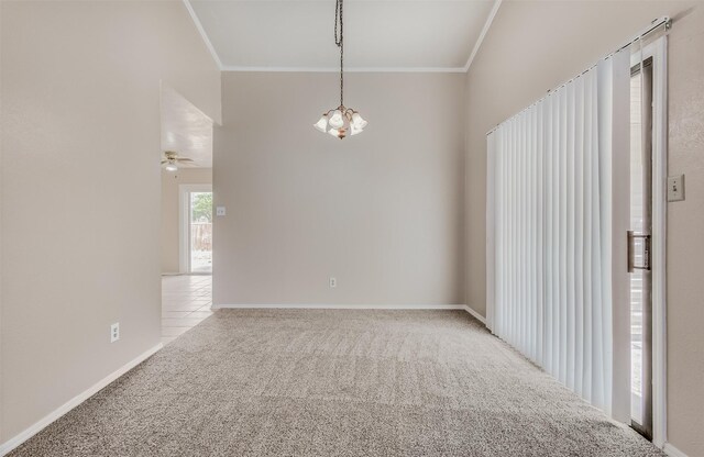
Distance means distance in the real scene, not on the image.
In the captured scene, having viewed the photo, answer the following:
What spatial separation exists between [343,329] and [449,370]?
1326mm

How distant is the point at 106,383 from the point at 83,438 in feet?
2.13

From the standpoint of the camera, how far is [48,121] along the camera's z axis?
189cm

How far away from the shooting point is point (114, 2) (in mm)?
2426

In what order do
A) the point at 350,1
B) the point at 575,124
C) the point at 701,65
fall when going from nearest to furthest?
the point at 701,65
the point at 575,124
the point at 350,1

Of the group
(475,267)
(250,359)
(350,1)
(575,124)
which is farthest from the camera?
(475,267)

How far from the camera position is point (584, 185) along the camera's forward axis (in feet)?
6.76

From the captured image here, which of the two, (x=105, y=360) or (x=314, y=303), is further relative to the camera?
(x=314, y=303)

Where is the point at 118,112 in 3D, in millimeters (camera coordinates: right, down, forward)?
(-1667, -828, 2480)

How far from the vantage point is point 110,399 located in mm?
2164

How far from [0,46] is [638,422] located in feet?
12.0

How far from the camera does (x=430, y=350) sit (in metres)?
3.02

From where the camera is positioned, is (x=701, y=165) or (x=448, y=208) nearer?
(x=701, y=165)

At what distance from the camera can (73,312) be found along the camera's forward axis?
6.76ft

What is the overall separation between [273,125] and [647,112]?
382cm

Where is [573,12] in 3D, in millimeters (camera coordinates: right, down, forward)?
(1431, -1395, 2244)

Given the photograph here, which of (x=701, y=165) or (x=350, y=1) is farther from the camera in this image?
(x=350, y=1)

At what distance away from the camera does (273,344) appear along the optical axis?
3.17 m

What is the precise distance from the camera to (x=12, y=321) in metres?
1.67

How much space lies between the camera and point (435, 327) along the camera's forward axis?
3701mm

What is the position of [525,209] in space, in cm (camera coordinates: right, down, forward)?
(141, -16, 284)

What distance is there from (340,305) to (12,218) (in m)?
3.39

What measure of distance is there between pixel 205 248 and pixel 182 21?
19.7ft
